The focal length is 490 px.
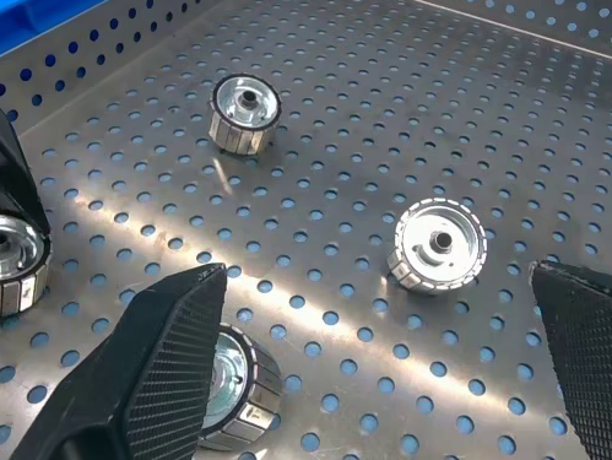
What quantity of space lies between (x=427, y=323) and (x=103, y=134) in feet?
0.670

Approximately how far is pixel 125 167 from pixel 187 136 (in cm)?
3.9

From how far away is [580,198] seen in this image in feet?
0.910

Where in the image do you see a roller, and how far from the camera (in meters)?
(438,247), 0.215 meters

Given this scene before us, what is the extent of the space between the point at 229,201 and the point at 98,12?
14.2 cm

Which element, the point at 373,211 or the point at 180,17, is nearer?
the point at 373,211

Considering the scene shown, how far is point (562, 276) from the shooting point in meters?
0.090

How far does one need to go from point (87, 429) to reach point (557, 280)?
0.083 meters

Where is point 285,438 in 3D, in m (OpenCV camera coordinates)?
(-0.008, 0.079, 0.184)

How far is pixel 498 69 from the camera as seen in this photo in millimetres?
359

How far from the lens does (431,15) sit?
1.314ft

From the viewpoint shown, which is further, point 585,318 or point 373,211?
point 373,211

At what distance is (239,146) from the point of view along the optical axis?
0.271 meters

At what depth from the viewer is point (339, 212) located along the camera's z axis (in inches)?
10.05

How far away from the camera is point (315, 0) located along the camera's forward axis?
1.300ft

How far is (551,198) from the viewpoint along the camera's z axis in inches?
10.84

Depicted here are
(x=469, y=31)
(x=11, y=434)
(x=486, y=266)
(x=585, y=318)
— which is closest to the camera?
(x=585, y=318)

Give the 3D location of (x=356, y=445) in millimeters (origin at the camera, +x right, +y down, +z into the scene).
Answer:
(19, 82, 184)
